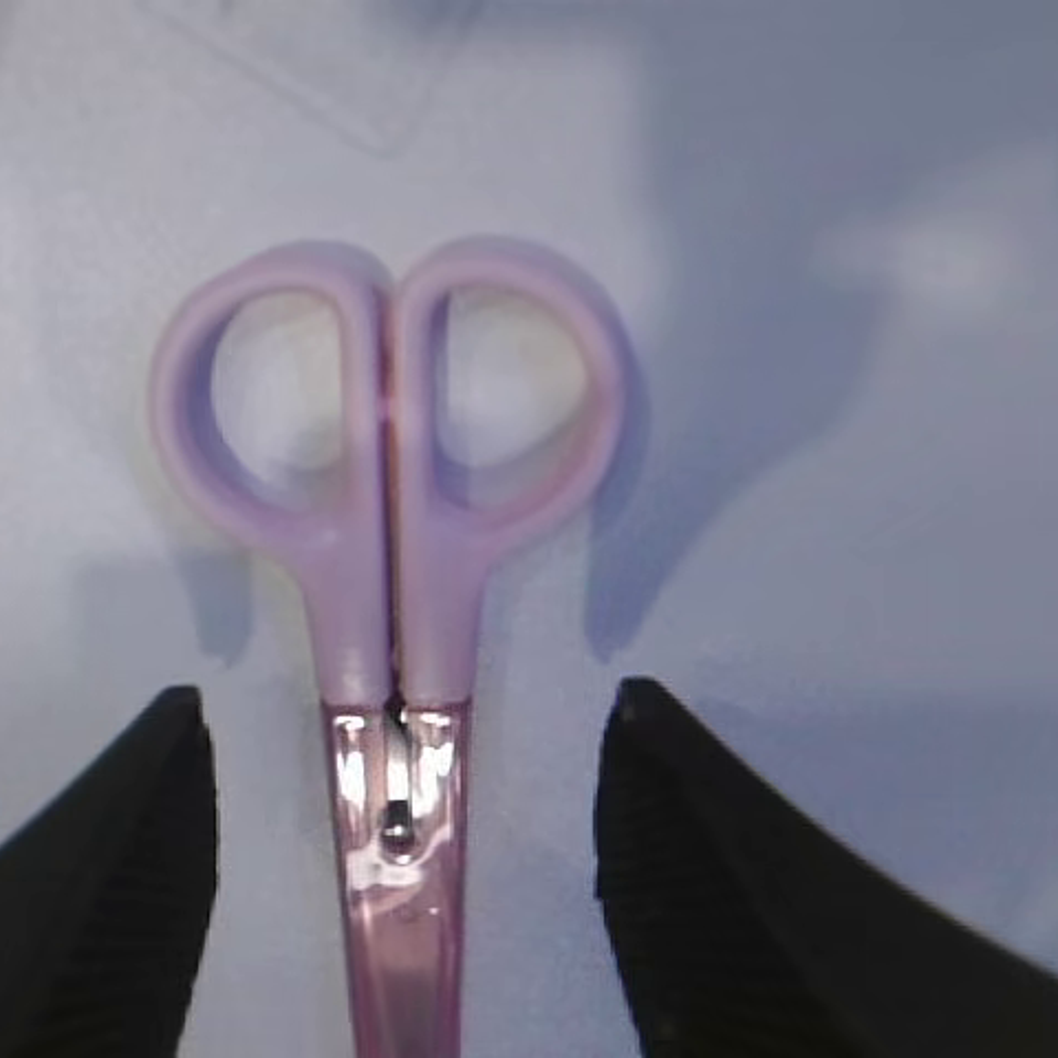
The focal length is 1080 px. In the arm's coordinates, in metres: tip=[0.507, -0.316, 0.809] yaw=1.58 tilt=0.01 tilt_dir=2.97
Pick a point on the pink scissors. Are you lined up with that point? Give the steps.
Pink scissors: pixel (391, 563)
Going straight down, the gripper lands at: (401, 666)
Gap right in the image ~ -0.001 m
Gap up in the image ~ 0.012 m
Image right, in the arm's axes = (cos(yaw), sin(yaw)) = (cos(1.58), sin(1.58)) = (-0.009, 1.000)
Image up, in the arm's axes = (-sin(yaw), cos(yaw)) = (-1.000, -0.009)
Move = gap right * image right + gap up * image up = -0.001 * (-0.009, 1.000) + 0.012 * (-1.000, -0.009) = (-0.012, -0.001) m
Target = tip + move = (0.507, -0.316) + (-0.012, -0.001) = (0.495, -0.317) m
Length of the move = sqrt((-0.012)**2 + (-0.001)**2) = 0.012 m
Lined up (within 0.02 m)? 0.012 < 0.02, so yes
